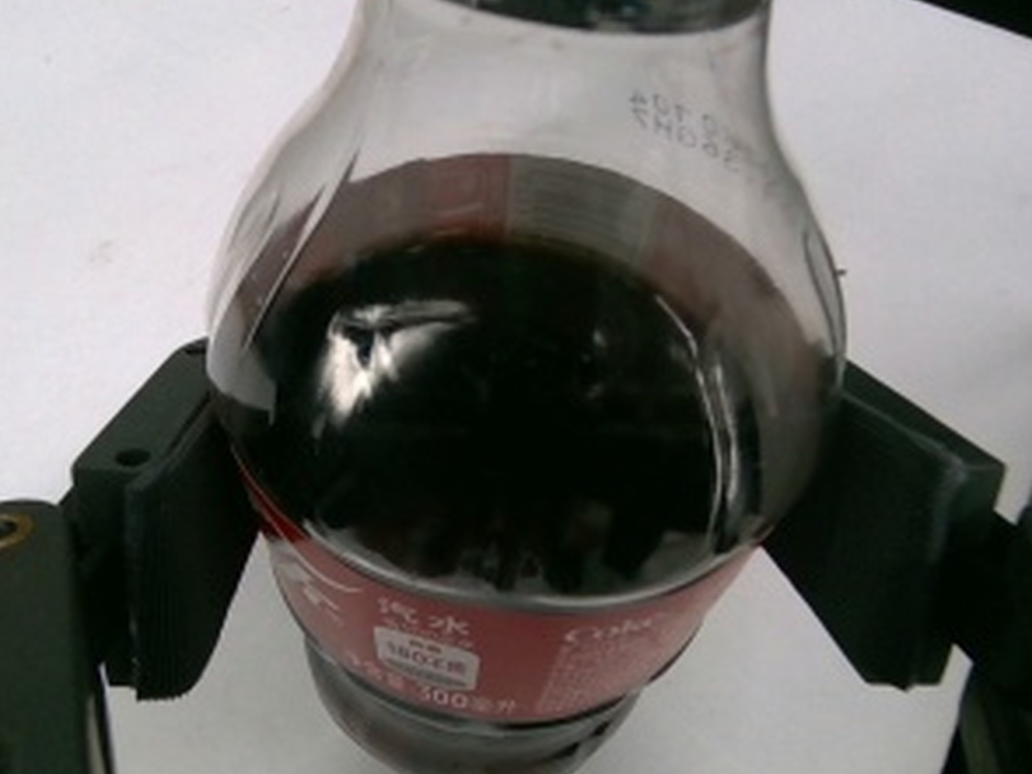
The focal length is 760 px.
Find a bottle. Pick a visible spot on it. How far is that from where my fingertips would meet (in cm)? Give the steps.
Where the fingertips would meet: pixel (509, 425), depth ≈ 11.4 cm
Bottle: pixel (522, 351), depth ≈ 6.4 cm
Ahead = object depth - fingertip depth = 6.4 - 11.4 = -5.0 cm
Right of the fingertips ≈ -0.3 cm
Down from the fingertips ≈ -0.9 cm
Straight-line distance = √(ahead² + right² + down²) = √((-5.0)² + (-0.3)² + (-0.9)²) = 5.1 cm
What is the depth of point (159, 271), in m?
0.252
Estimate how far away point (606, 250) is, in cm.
6.4
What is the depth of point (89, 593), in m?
0.071
